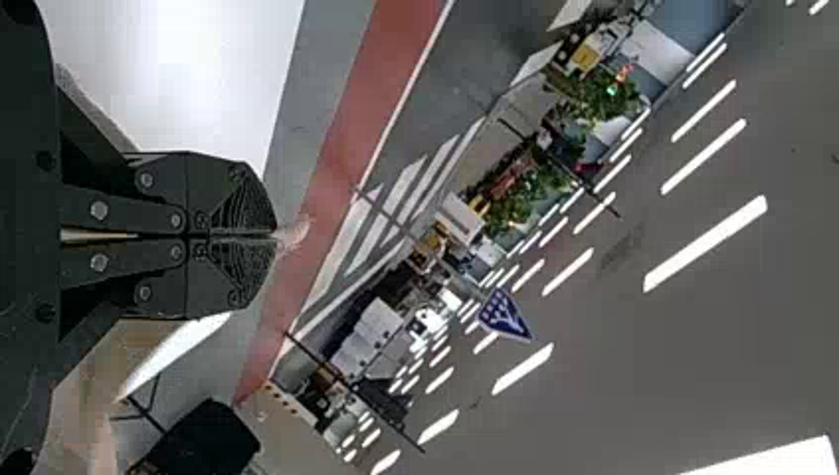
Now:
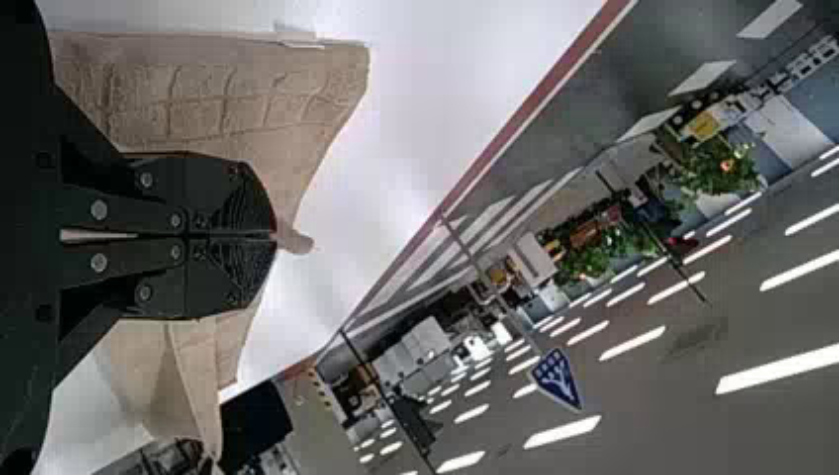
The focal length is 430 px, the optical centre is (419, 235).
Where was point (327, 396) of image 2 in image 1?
[291, 405]
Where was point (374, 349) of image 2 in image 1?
[329, 346]
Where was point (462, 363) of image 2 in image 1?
[420, 338]
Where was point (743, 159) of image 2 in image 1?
[624, 81]
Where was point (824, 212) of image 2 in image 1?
[698, 114]
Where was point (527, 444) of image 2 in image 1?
[494, 390]
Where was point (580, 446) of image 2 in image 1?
[540, 374]
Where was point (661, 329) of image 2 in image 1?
[590, 251]
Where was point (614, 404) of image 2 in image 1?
[563, 330]
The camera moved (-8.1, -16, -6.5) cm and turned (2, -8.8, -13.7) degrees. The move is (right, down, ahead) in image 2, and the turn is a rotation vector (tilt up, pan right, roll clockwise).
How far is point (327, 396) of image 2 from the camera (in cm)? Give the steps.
Match in image 1: (291, 405)
Lens distortion: small
Corrected for the turn = (291, 405) rotated by (-2, 8.8, 13.7) degrees = (322, 389)
Shift in y = 389 - 396 = -7 px, too small to triangulate
Estimated depth ≈ 719.7 cm
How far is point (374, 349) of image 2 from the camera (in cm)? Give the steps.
Match in image 1: (329, 346)
Lens distortion: small
Corrected for the turn = (329, 346) rotated by (-2, 8.8, 13.7) degrees = (370, 343)
Shift in y = 343 - 349 = -6 px, too small to triangulate
Estimated depth ≈ 1042.1 cm
